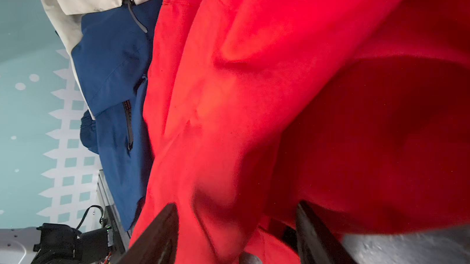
(1) Would pushing the red jacket at 332,28 away from the zip at 125,103 send it rightward in this image?
(A) yes
(B) no
Solution: (A)
(2) Flicking between left and right images of a stereo camera here, which would appear to jump less: the zip at 125,103 or the red jacket at 332,28?
(A) the red jacket
(B) the zip
Solution: (B)
(3) If the zip at 125,103 shifted slightly left in the frame, would the horizontal distance between the zip at 125,103 and the red jacket at 332,28 shrink?
(A) yes
(B) no
Solution: (B)
